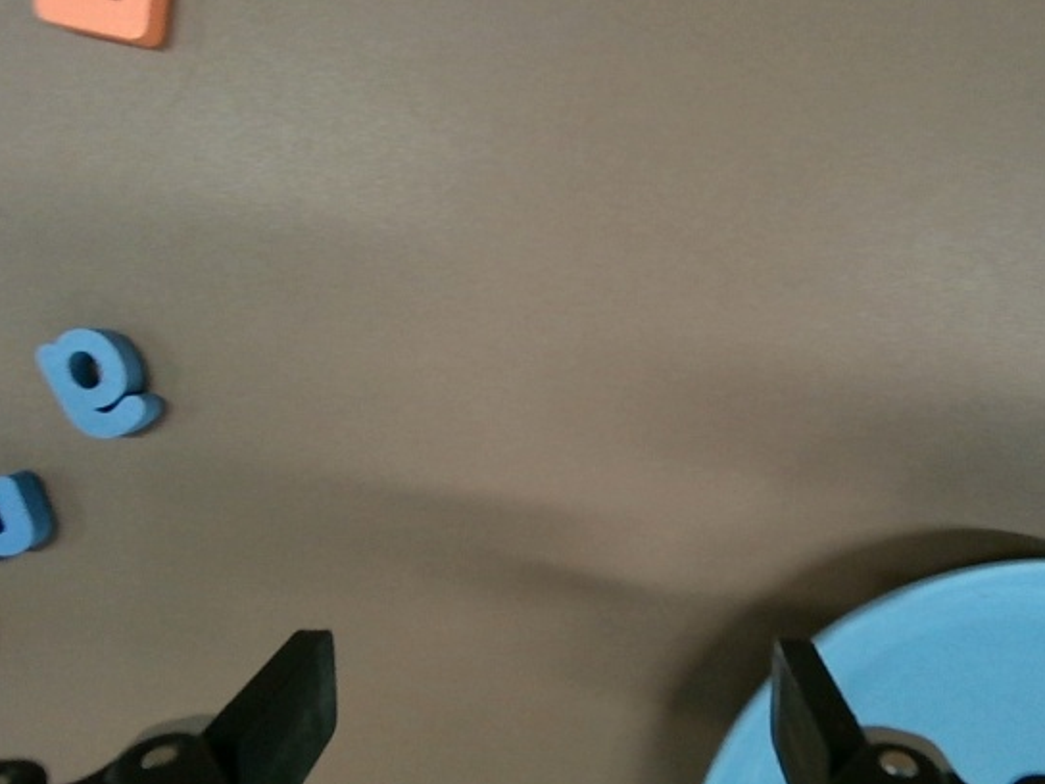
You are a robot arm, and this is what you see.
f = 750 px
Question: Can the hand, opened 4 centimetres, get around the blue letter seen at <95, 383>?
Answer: Yes

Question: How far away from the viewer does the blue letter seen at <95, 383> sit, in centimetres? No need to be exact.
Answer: 22 centimetres

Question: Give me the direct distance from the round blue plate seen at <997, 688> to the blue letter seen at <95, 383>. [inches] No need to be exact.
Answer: 11 inches

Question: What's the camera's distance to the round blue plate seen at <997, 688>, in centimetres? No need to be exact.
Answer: 23 centimetres

